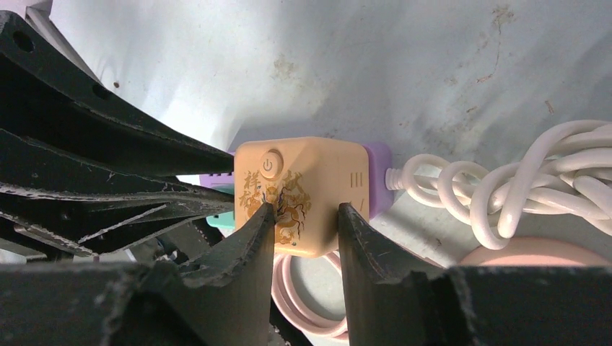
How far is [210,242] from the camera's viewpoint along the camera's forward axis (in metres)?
0.32

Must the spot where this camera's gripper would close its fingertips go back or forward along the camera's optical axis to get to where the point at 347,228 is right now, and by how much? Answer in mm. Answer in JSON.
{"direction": "back", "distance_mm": 35}

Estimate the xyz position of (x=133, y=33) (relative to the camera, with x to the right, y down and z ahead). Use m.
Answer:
(-0.197, -0.157, 0.345)

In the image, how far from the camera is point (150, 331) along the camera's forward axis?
4.2cm

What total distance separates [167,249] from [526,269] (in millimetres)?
373

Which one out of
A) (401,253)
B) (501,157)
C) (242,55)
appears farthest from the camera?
(242,55)

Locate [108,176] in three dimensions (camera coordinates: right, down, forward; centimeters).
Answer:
(-8.7, 0.2, 13.4)

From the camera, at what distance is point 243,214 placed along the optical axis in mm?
160

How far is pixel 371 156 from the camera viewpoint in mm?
189

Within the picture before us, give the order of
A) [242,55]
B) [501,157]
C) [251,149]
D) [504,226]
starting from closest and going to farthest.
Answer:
[504,226]
[251,149]
[501,157]
[242,55]

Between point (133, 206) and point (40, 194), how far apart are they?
46 mm

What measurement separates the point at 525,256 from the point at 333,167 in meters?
0.11

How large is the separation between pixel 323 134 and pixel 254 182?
0.313ft

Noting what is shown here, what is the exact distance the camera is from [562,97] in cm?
16.1

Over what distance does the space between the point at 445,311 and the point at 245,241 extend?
7.1 cm

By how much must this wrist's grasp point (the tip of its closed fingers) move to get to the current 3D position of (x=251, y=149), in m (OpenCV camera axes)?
(-0.028, -0.030, 0.008)

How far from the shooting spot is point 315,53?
23.1 cm

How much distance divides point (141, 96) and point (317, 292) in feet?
0.94

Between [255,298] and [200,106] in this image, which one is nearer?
[255,298]

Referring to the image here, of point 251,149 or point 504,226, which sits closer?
point 504,226

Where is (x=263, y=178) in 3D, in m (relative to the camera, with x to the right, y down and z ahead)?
(-0.022, 0.002, 0.152)

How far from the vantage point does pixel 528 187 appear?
13.0 cm

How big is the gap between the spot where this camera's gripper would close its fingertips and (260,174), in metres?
0.03

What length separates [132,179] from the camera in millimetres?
141

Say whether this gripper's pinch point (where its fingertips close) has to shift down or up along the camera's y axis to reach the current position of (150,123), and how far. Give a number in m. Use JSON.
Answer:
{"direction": "up", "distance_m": 0.044}

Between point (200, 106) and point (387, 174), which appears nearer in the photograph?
point (387, 174)

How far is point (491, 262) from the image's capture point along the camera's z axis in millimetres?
161
